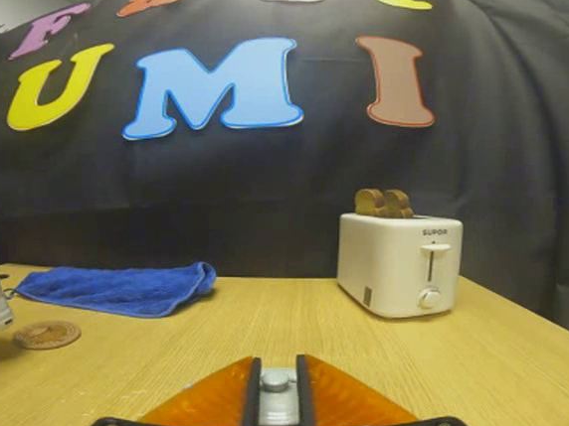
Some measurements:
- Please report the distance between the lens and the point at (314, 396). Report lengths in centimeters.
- Close to 9 cm.
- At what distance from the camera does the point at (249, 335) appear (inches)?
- Close to 13 in.
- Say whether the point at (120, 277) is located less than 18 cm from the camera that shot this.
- No.
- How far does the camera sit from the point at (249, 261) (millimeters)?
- I'd say 678 mm.
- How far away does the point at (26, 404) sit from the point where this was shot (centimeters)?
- I'd say 15 cm.
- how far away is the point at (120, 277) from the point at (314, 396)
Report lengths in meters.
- Close to 0.45 m.
